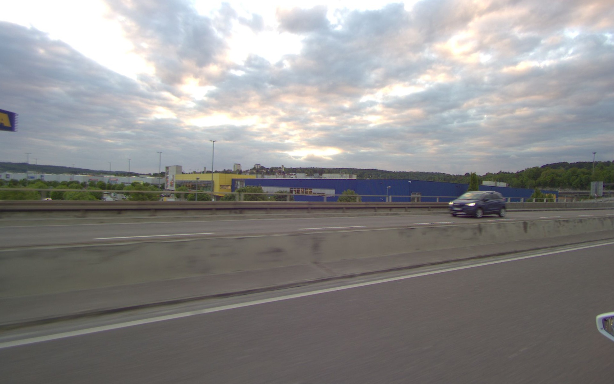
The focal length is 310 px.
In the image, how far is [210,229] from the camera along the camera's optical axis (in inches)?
406

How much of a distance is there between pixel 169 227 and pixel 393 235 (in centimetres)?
769

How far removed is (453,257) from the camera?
7249 mm

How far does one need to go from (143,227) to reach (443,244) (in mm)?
9437

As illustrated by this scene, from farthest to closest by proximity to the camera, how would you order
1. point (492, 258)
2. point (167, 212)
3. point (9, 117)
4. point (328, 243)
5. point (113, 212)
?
point (9, 117), point (167, 212), point (113, 212), point (492, 258), point (328, 243)

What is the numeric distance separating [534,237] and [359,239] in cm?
743

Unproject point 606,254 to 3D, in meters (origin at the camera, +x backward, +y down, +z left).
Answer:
(-8.50, 1.56, -8.02)

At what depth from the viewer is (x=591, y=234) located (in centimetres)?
1225

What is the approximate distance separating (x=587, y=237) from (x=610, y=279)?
7216mm

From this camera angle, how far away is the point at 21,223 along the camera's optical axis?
34.5ft

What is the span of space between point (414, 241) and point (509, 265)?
2003 millimetres

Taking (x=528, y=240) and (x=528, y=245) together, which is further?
(x=528, y=240)

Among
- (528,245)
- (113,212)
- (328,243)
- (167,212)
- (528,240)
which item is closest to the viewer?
(328,243)

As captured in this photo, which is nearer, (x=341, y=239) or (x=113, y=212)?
(x=341, y=239)

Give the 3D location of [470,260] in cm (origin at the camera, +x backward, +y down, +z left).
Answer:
(-733, 148, -377)

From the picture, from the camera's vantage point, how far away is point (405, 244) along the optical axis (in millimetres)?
7391

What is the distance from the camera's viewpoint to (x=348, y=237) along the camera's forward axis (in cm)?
658

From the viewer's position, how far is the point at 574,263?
7.34m

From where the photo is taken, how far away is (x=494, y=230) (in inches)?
370

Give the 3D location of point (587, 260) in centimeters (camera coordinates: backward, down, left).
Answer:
(-761, 155, -672)

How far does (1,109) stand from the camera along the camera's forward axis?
51.1 metres

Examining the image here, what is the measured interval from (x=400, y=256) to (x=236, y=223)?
7.49m

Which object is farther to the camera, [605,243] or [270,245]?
[605,243]
